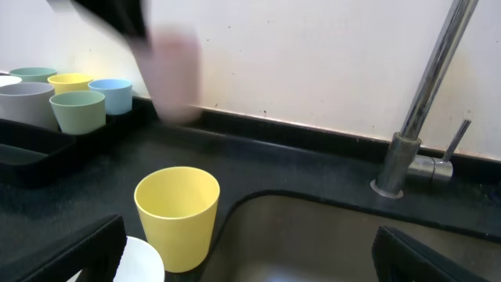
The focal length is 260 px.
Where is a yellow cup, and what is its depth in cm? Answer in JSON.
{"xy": [176, 193], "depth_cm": 27.0}
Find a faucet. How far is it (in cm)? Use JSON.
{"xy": [404, 163], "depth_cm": 36.4}
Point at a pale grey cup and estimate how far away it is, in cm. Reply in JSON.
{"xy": [25, 105], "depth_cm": 39.6}
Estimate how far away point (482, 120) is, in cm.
43.6
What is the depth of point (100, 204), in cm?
32.0
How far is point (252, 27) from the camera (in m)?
0.451
